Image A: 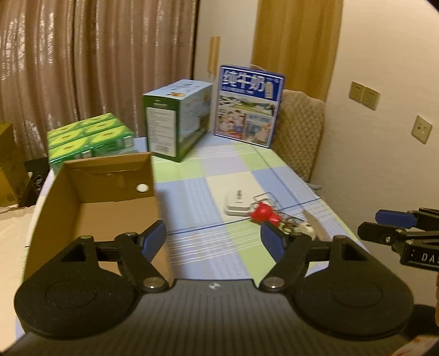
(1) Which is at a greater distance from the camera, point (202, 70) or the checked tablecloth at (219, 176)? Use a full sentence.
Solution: Between point (202, 70) and the checked tablecloth at (219, 176), the object deeper in the scene is point (202, 70).
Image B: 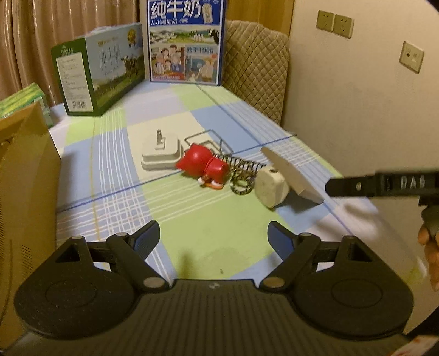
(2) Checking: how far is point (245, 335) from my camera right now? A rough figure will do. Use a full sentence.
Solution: The estimated depth of point (245, 335) from the camera is 4 cm.
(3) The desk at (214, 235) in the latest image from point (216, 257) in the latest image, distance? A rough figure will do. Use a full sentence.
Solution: From the desk at (214, 235) in the latest image to point (216, 257) in the latest image it is 3 cm.
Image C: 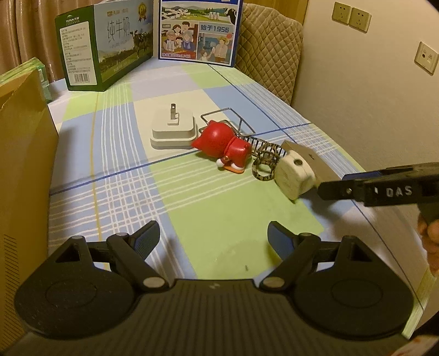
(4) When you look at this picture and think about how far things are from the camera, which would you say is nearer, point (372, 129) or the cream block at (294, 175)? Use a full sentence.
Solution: From the camera's viewpoint, the closer of point (372, 129) and the cream block at (294, 175) is the cream block at (294, 175).
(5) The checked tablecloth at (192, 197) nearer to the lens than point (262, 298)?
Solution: No
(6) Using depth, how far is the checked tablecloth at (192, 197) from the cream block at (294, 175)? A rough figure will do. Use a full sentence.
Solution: The real-world distance between the checked tablecloth at (192, 197) and the cream block at (294, 175) is approximately 11 cm.
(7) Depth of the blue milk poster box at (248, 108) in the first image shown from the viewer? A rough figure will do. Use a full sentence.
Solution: The blue milk poster box at (248, 108) in the first image shown appears at a camera distance of 70 cm.
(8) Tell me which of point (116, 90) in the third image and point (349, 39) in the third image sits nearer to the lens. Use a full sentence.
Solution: In the depth comparison of point (116, 90) in the third image and point (349, 39) in the third image, the closer one is point (116, 90) in the third image.
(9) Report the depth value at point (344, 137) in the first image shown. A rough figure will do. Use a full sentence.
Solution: Relative to the camera, point (344, 137) in the first image shown sits at a depth of 89 cm.
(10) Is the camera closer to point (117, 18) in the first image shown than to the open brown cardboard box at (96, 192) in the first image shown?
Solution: No
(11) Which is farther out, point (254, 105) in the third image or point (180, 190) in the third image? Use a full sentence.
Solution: For point (254, 105) in the third image versus point (180, 190) in the third image, the deeper object is point (254, 105) in the third image.
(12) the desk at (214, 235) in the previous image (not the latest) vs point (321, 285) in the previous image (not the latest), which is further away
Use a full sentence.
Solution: Of the two, the desk at (214, 235) in the previous image (not the latest) and point (321, 285) in the previous image (not the latest), the farther is the desk at (214, 235) in the previous image (not the latest).
